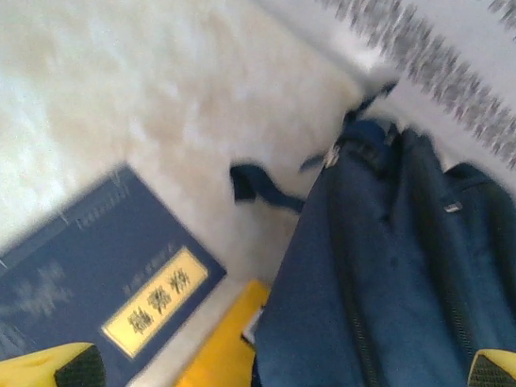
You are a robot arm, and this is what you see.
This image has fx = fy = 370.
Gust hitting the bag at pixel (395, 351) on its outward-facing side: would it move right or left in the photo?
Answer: left
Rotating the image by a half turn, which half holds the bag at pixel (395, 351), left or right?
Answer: left
